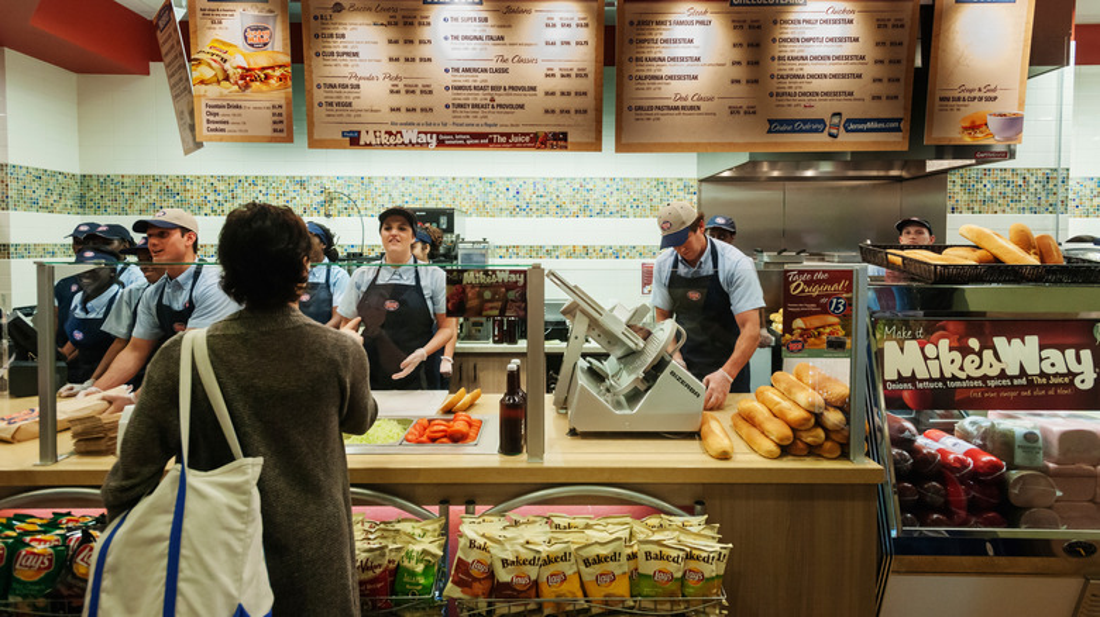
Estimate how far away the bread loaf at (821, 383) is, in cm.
206.1
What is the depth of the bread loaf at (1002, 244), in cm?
208.0
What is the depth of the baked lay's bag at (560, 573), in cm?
172.8
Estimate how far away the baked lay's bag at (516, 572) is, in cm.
170.9
